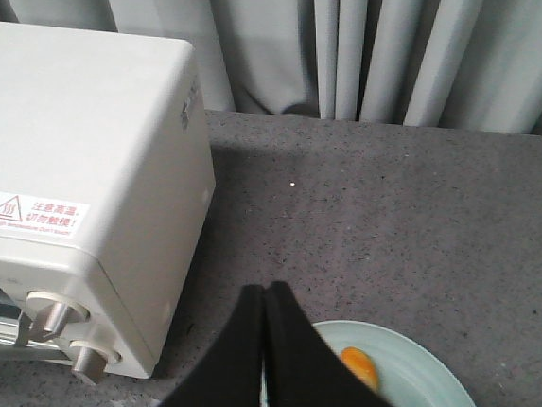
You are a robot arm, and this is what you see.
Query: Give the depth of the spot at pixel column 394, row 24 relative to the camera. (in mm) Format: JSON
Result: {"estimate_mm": 502}
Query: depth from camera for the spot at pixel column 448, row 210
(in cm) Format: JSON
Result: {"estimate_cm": 50.6}
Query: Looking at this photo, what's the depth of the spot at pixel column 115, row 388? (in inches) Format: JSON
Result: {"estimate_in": 15.6}
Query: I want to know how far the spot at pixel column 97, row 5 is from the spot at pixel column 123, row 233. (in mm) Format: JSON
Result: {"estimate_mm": 386}
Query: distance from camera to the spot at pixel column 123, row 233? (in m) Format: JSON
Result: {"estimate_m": 0.274}
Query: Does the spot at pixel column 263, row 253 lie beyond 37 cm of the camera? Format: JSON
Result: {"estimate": true}
